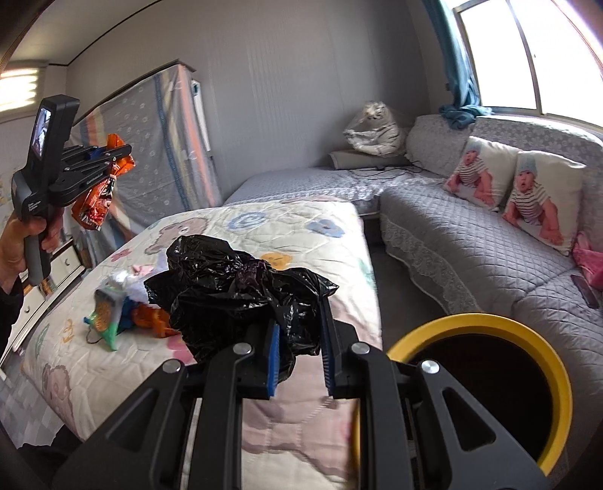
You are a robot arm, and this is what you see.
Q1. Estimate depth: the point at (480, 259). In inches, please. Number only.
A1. 19.4

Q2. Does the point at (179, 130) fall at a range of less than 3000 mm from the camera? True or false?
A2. true

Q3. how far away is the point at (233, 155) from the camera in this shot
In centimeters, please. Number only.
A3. 202.0

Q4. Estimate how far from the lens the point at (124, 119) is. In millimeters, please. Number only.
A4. 1293

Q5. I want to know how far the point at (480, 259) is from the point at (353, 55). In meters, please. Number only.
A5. 2.167

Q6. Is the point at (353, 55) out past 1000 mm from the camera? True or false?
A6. true

